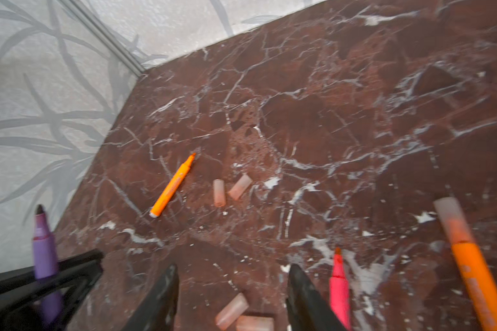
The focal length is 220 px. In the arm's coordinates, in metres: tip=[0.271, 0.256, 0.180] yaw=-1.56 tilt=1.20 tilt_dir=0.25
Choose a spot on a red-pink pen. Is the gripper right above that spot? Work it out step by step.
Red-pink pen: at (340, 288)
Going straight down, the gripper lands at: (319, 304)
Gap right in the picture ≈ 0.024 m
Gap up in the picture ≈ 0.009 m
Picture right, in the arm's axes = (cos(yaw), sin(yaw)) = (cos(-1.56), sin(-1.56)) = (0.011, -1.000)
Picture up, in the arm's axes = (-sin(yaw), cos(yaw)) = (1.000, 0.011)
Move = gap right × picture right + gap up × picture up = 0.024 × (0.011, -1.000) + 0.009 × (1.000, 0.011) = (0.009, -0.024) m
New position = tip + move = (0.271, 0.256) + (0.009, -0.024) = (0.280, 0.232) m
Distance to move = √(0.009² + (-0.024)²) = 0.026 m
Lined up (within 0.02 m)? 0.026 ≥ 0.02, so no
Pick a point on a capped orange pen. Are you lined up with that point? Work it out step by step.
Capped orange pen: at (471, 266)
Going straight down, the gripper lands at: (319, 304)
Gap right in the picture ≈ 0.120 m
Gap up in the picture ≈ 0.017 m
Picture right, in the arm's axes = (cos(yaw), sin(yaw)) = (cos(-1.56), sin(-1.56)) = (0.011, -1.000)
Picture up, in the arm's axes = (-sin(yaw), cos(yaw)) = (1.000, 0.011)
Move = gap right × picture right + gap up × picture up = 0.120 × (0.011, -1.000) + 0.017 × (1.000, 0.011) = (0.018, -0.120) m
New position = tip + move = (0.271, 0.256) + (0.018, -0.120) = (0.289, 0.136) m
Distance to move = √(0.018² + (-0.120)²) = 0.121 m
Lined up (within 0.02 m)? 0.121 ≥ 0.02, so no
